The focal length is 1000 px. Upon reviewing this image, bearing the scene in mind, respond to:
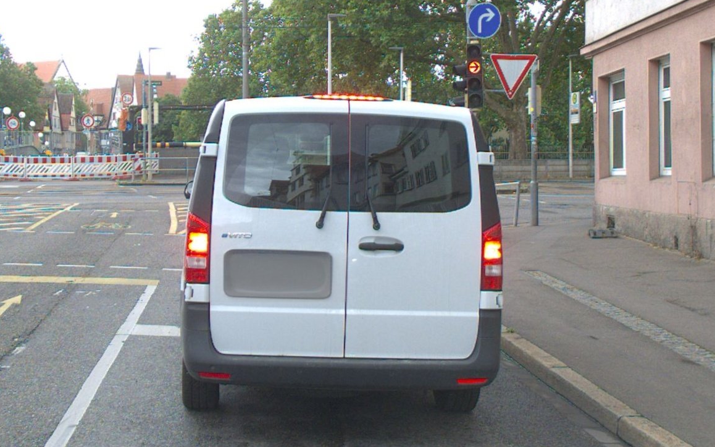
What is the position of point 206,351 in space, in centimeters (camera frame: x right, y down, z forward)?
(-77, 62, 508)

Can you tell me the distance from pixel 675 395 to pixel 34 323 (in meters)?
5.80

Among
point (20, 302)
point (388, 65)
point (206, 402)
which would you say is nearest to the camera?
point (206, 402)

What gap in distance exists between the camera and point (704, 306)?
11.1 m

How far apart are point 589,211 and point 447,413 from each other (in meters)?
12.4

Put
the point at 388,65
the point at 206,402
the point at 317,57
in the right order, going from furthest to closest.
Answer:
the point at 388,65 > the point at 317,57 > the point at 206,402

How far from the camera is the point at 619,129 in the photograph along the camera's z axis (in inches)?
669

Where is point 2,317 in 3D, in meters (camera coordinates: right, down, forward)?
(-3.50, 0.88, 9.67)

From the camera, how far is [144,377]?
7.38m

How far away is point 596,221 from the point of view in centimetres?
1683

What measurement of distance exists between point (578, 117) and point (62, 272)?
10394mm

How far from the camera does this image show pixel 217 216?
5.05 m

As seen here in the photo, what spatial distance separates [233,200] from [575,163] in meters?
15.1

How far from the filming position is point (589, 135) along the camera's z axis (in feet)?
55.9

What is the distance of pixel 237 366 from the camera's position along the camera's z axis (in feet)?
16.9

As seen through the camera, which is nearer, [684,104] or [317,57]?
[684,104]

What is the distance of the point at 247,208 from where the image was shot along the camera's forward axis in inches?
203

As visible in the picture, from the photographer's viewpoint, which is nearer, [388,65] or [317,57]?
[317,57]

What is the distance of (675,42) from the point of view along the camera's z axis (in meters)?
14.6

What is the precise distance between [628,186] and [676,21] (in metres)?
3.10

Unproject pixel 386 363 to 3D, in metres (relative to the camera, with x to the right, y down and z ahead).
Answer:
(0.15, 0.69, 5.23)

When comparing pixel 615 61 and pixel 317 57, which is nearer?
pixel 615 61

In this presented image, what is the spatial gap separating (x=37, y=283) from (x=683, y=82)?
921 cm
